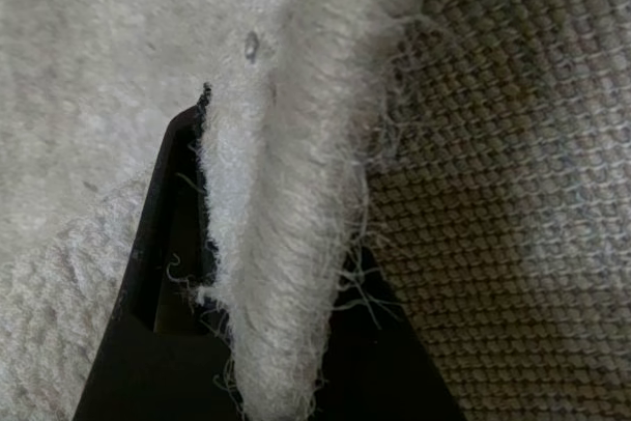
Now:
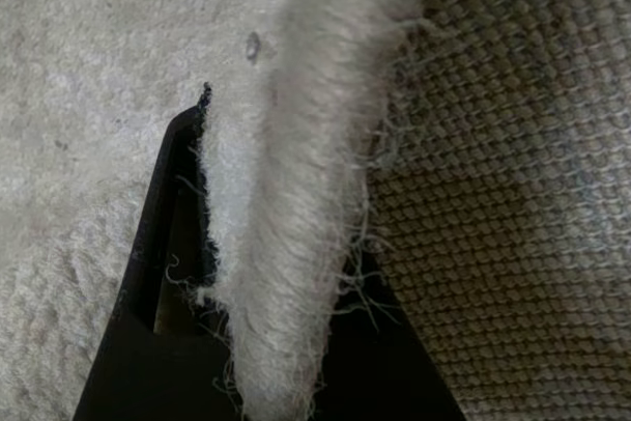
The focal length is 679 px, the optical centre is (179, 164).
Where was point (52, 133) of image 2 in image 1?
[80, 173]
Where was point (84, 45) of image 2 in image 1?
[121, 85]
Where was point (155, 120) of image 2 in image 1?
hidden
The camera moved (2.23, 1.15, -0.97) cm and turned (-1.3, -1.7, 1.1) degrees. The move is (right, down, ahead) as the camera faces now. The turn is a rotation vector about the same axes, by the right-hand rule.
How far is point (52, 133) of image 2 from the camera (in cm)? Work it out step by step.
In image 1: (80, 173)
Lens distortion: small
With the camera's turn undone = (80, 173) rotated by (1.3, 1.7, -1.1) degrees = (101, 159)
Disparity in x = 101 − 52 = 49 px
Pixels from centre = 101 − 179 = -78 px
Depth = (focal length × move right − pixels from centre × move ahead) ÷ disparity = (679 × 2.23 − (-78) × (-0.97)) ÷ 49 = (1514.17 − 75.66) ÷ 49 = 1438.51 ÷ 49 = 29.4 cm
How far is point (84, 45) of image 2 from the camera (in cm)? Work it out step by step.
In image 1: (121, 85)
Lens distortion: small
With the camera's turn undone = (121, 85) rotated by (1.3, 1.7, -1.1) degrees = (139, 70)
Disparity in x = 139 − 84 = 55 px
Pixels from centre = 139 − 179 = -40 px
Depth = (focal length × move right − pixels from centre × move ahead) ÷ disparity = (679 × 2.23 − (-40) × (-0.97)) ÷ 55 = (1514.17 − 38.8) ÷ 55 = 1475.37 ÷ 55 = 26.8 cm
